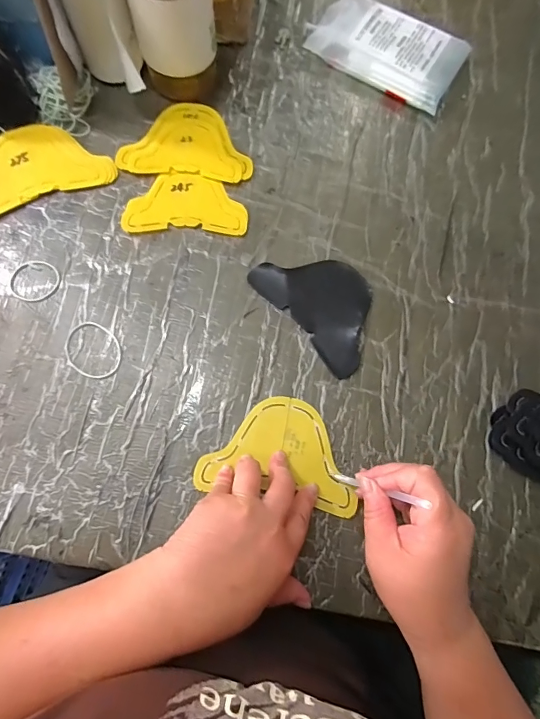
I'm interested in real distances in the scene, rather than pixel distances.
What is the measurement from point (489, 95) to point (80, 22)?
1.517 ft

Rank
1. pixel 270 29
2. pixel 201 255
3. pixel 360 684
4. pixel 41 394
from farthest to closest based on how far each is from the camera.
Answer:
1. pixel 270 29
2. pixel 201 255
3. pixel 41 394
4. pixel 360 684

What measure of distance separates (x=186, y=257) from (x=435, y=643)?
38.1 centimetres

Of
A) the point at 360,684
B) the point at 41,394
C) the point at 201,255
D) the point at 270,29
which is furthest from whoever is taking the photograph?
the point at 270,29

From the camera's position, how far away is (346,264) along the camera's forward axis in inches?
16.73

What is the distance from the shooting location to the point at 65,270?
1.349 feet

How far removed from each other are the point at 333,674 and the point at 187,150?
0.521m

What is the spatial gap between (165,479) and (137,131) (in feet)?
1.255

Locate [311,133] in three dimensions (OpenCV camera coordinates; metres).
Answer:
(0.048, -0.259, 0.467)

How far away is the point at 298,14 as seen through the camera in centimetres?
51.0

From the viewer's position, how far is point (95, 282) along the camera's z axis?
0.408 m

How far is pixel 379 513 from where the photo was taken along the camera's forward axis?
0.294 metres

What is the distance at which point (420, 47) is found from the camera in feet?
1.552

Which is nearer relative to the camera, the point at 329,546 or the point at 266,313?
the point at 329,546

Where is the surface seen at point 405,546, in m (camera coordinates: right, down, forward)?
(0.092, 0.127, 0.277)

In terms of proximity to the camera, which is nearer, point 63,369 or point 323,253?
point 63,369

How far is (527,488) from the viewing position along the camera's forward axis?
36.9cm

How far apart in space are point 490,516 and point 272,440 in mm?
203

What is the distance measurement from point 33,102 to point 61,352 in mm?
288

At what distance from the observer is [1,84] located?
406 mm

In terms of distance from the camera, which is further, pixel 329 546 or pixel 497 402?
pixel 497 402

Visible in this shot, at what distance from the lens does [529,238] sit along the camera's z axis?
0.440 metres

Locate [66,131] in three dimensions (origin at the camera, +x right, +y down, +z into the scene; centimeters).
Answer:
(-22.3, -25.0, 44.9)
